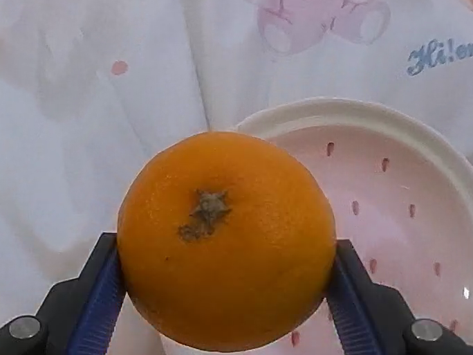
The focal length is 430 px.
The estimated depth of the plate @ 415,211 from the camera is 23.8 centimeters.
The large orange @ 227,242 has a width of 5.5 centimeters.
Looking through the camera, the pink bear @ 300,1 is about 30.2 centimeters away.
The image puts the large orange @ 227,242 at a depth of 9.4 centimeters.
